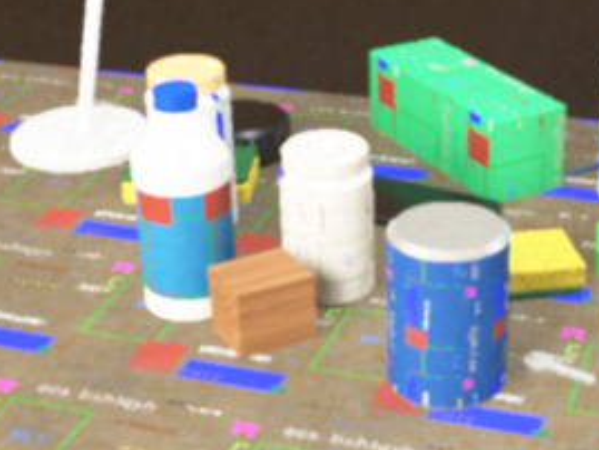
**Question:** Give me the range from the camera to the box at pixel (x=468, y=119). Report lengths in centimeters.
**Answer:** 108.9 cm.

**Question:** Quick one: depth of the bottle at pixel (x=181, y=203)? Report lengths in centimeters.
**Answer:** 90.4 cm.

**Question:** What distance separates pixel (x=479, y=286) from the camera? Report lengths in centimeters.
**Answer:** 78.9 cm.

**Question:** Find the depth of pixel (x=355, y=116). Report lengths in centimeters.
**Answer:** 126.8 cm.

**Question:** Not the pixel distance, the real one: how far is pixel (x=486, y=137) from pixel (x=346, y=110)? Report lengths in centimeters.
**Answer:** 24.0 cm.

